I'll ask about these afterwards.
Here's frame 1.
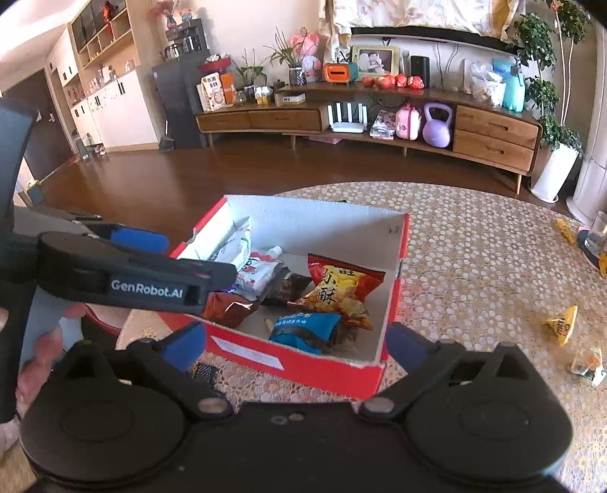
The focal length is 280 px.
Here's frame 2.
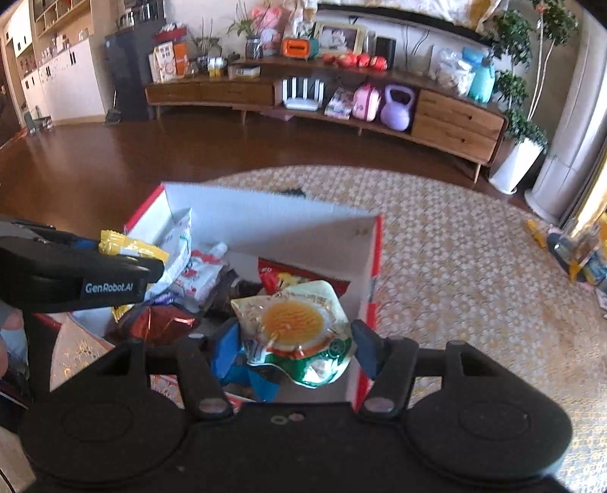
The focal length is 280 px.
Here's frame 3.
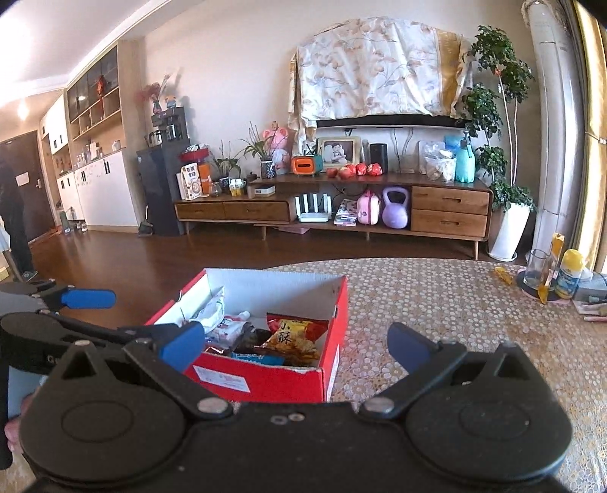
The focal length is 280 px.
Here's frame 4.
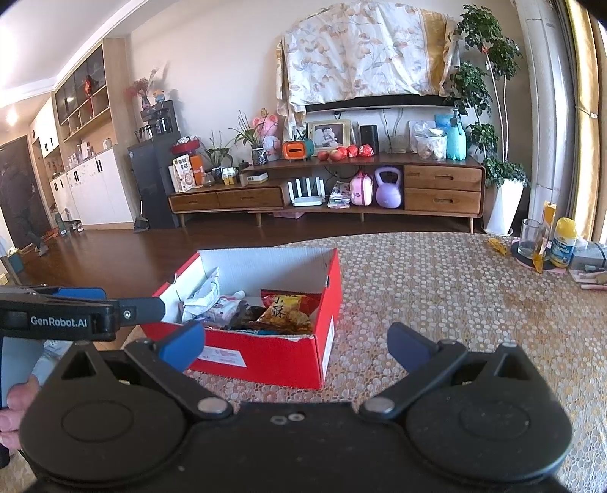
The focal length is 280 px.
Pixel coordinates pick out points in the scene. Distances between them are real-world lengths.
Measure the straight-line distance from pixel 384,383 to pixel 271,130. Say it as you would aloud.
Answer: Two hundred five centimetres
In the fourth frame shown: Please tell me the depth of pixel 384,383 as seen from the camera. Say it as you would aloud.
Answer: Thirty-four centimetres
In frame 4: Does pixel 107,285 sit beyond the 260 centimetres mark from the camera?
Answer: No
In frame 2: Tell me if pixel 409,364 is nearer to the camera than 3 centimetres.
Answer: No
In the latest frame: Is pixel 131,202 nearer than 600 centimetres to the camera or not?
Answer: Yes
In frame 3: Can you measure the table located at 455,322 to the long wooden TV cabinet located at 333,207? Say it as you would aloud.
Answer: One hundred sixty-four centimetres
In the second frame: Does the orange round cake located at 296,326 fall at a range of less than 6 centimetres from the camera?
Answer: No
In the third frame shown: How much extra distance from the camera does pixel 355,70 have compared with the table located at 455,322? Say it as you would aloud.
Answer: One hundred ten centimetres
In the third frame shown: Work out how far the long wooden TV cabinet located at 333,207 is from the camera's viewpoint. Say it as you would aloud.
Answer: Two hundred three centimetres
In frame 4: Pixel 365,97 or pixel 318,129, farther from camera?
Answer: Pixel 318,129
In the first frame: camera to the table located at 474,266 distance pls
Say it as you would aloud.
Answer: Thirty-nine centimetres
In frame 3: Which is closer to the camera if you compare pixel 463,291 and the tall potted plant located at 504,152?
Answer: Pixel 463,291
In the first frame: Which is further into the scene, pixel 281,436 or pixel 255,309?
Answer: Pixel 255,309
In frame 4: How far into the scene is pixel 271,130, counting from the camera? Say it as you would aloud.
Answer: Two hundred one centimetres
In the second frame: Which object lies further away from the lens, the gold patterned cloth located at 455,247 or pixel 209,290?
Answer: The gold patterned cloth located at 455,247
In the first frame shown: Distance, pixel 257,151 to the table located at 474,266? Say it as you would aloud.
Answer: One hundred ninety-five centimetres
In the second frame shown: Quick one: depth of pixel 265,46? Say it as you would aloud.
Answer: One hundred forty-six centimetres
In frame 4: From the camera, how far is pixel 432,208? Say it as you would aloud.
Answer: One hundred sixty-one centimetres
